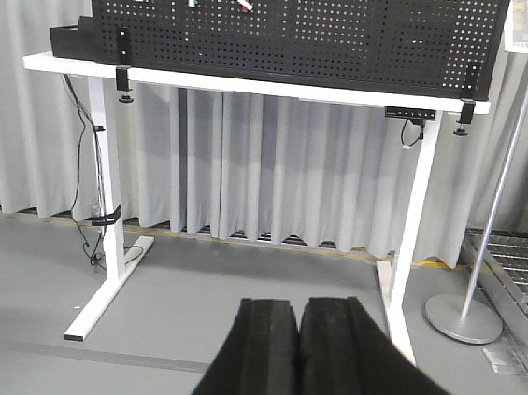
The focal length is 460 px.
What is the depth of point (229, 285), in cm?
179.8
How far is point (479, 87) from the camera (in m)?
1.175
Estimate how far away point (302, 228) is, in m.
2.115
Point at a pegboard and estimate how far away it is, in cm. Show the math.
Position in the image: (409, 47)
Edge pixels: (99, 49), (496, 49)
Size in the image = 496 - 99 = 397 px
Real size ~ 98.1 cm
Depth = focal length * real size / size in the image = 460 * 98.1 / 397 = 113.7 cm
